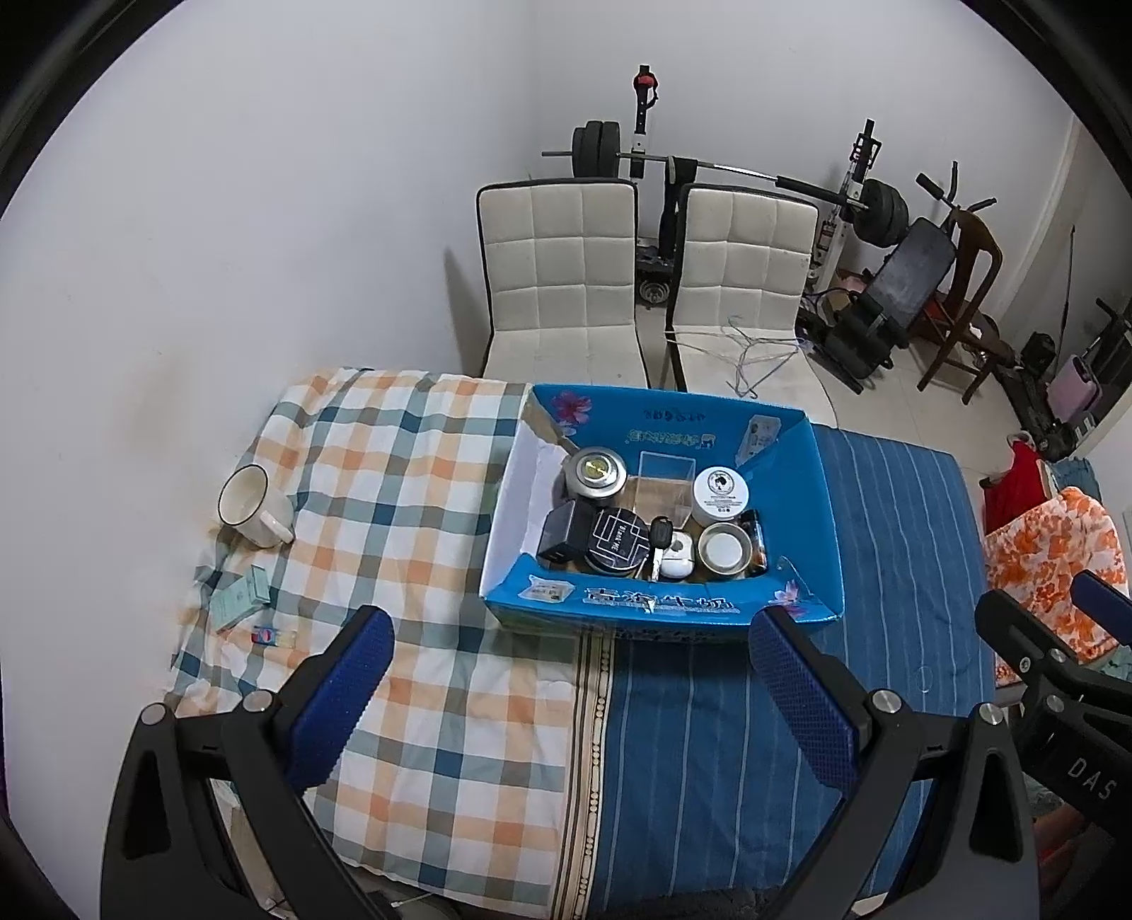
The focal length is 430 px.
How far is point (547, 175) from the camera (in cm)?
164.5
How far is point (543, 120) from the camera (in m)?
1.48
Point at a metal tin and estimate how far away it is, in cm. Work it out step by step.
Location: (595, 470)
Endpoints: (564, 476), (627, 476)
Size in the image = 627 − 564 = 63 px
Physical size ≈ 7.0 cm
Distance = focal length × physical size ÷ size in the image = 430 × 7.0 ÷ 63 = 47.8 cm
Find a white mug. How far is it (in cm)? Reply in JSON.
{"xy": [249, 506], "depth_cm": 48.1}
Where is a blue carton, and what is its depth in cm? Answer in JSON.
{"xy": [764, 442], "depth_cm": 49.2}
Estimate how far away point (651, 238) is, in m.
1.92
